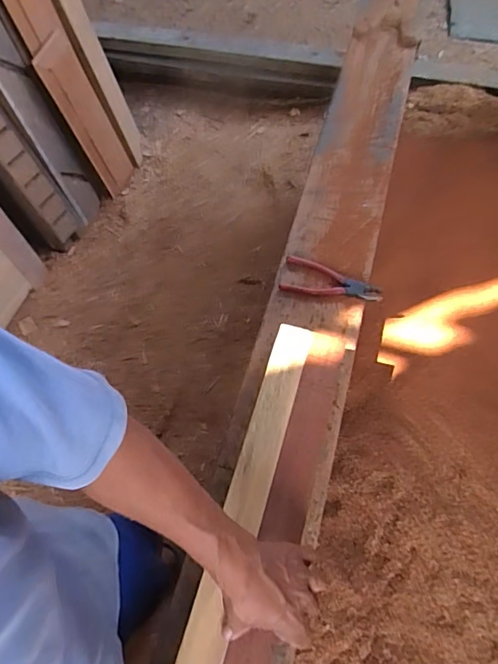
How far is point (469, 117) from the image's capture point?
1775 millimetres

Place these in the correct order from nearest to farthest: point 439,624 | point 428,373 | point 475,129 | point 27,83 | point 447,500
point 439,624 < point 447,500 < point 428,373 < point 27,83 < point 475,129

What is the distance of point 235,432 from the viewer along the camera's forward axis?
0.75 m

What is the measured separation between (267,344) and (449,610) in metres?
0.49

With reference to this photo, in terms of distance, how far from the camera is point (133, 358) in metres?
1.52

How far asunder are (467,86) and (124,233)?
1535 mm

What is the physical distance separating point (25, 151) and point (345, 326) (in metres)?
1.25

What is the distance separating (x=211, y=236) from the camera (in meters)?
1.81

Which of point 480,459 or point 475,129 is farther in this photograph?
point 475,129

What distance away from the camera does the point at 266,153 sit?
2.01 meters

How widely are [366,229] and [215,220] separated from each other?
100.1 centimetres

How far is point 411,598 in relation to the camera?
2.215 feet

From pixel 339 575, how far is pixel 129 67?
2.32 meters

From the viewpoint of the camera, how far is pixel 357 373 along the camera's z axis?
91.3 centimetres

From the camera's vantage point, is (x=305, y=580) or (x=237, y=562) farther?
(x=305, y=580)

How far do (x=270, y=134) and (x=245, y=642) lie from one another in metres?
2.01

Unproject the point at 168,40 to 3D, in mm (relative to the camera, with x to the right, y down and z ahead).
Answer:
(-354, -1278, 2028)

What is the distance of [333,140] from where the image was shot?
1085 millimetres

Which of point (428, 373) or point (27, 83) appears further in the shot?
point (27, 83)

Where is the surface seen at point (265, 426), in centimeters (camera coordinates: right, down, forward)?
(2.4, 13.2, 64.9)

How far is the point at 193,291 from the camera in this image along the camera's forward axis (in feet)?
5.39

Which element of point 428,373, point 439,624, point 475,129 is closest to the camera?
point 439,624

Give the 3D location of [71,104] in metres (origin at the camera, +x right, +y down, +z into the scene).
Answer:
(-0.598, -0.765, 1.557)
